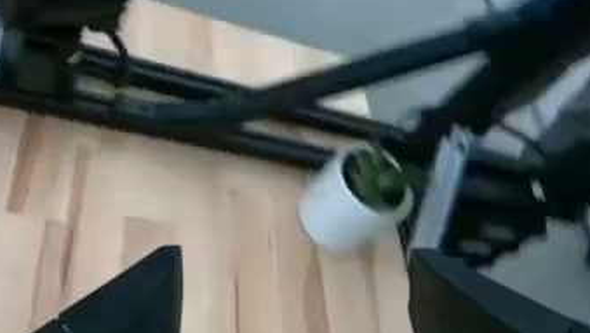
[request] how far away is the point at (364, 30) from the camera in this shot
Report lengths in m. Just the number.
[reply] 2.296
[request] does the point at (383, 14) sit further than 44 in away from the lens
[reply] yes
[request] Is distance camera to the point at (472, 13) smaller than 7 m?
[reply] yes
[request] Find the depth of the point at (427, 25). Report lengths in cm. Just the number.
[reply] 255.3
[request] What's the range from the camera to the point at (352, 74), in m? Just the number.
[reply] 0.462
